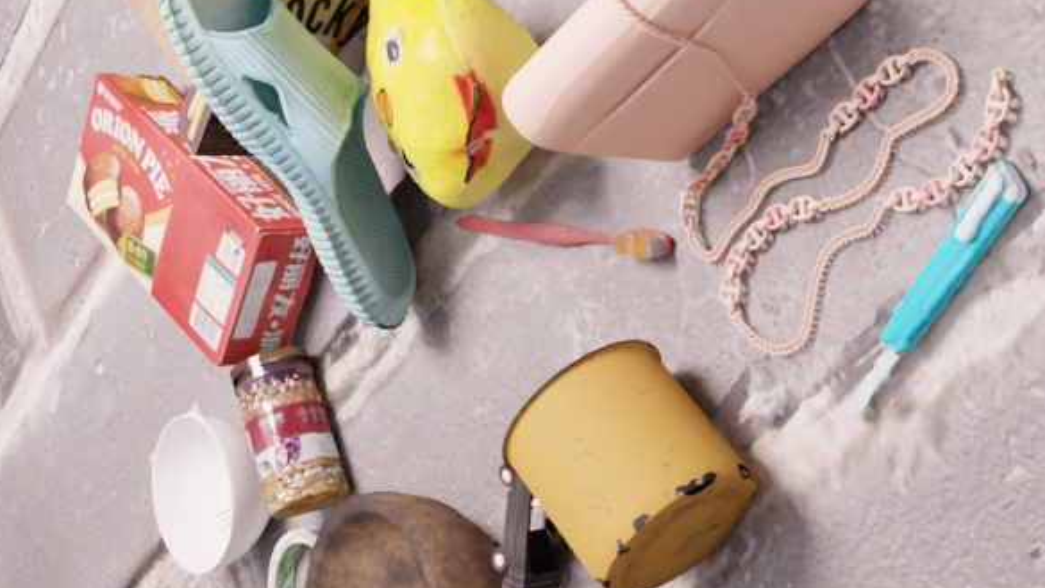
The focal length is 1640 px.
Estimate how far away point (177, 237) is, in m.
1.151
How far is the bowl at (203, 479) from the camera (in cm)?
119.6
